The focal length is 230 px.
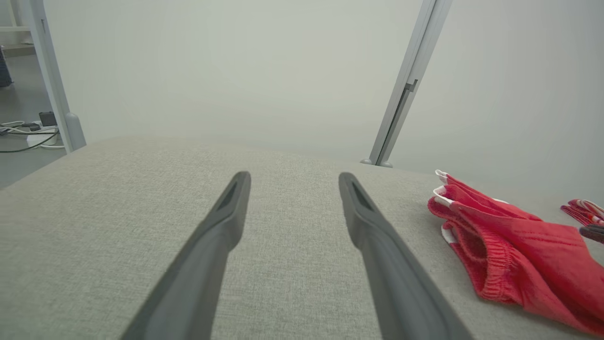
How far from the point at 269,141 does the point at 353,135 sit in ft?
0.864

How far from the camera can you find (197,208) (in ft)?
0.875

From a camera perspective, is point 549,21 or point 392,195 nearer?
point 392,195

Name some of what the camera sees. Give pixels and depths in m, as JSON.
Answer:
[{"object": "garment", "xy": [514, 241], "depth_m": 0.205}]

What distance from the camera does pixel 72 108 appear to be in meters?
0.719

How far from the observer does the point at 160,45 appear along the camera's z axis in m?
0.617

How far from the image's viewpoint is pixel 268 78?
2.123 ft

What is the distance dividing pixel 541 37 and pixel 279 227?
81.8cm

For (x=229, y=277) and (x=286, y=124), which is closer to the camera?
(x=229, y=277)

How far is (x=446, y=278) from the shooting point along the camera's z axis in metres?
0.229

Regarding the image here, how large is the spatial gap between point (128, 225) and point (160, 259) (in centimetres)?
6.1

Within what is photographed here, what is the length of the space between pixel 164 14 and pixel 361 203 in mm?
738

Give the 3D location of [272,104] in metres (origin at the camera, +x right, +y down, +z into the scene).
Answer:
(-0.086, -0.171, 0.683)

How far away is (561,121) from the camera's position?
662 millimetres

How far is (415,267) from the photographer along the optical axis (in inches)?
2.45

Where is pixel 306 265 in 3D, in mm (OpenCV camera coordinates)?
(5, 99, 221)

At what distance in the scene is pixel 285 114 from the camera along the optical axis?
0.695 metres

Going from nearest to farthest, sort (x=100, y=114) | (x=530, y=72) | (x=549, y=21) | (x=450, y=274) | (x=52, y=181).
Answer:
(x=450, y=274) → (x=52, y=181) → (x=549, y=21) → (x=530, y=72) → (x=100, y=114)
